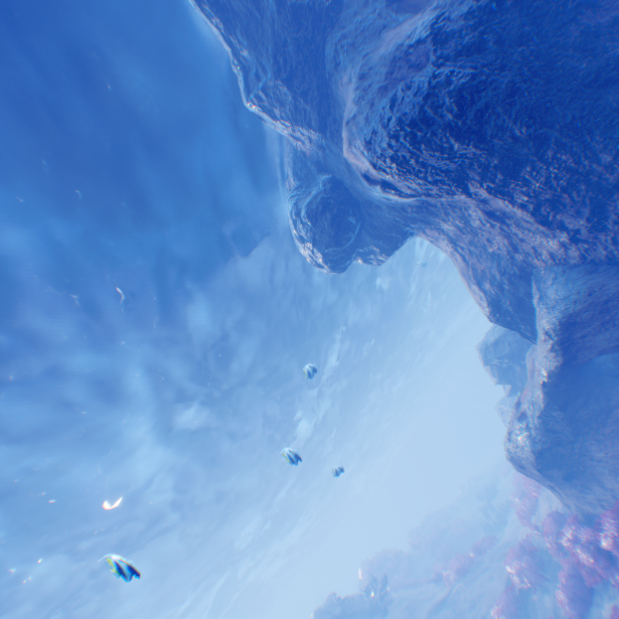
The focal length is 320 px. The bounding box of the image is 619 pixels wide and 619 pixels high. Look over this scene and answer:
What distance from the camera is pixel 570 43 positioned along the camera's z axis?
4.92 m

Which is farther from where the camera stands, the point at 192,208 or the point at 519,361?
the point at 519,361

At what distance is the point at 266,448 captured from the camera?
21763 millimetres

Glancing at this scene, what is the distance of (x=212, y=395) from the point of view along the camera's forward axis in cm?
1487

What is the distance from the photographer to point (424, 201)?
7.95 meters

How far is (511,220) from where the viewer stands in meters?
7.23

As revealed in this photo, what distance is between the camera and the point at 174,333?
457 inches

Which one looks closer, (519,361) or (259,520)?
(519,361)

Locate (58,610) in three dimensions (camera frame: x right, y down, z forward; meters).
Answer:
(-11.55, 13.83, 14.57)

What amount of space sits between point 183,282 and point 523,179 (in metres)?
9.74

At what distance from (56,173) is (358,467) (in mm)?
48872

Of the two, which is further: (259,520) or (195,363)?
(259,520)

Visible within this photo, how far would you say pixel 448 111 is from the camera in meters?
5.15

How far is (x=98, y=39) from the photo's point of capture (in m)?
6.61

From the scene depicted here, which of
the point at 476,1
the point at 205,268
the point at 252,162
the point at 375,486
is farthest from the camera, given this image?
the point at 375,486

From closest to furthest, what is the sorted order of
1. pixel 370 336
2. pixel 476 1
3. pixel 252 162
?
pixel 476 1 → pixel 252 162 → pixel 370 336

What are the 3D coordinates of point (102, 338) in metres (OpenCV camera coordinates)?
(-6.37, 0.89, 9.78)

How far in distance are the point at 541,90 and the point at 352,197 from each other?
4.83m

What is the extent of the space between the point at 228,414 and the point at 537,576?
1359 centimetres

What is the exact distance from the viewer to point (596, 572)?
8.03m

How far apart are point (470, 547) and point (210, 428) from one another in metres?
14.3

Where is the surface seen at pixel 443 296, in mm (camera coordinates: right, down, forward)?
(14441, -1396, 34278)

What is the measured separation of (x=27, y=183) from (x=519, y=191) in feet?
33.4
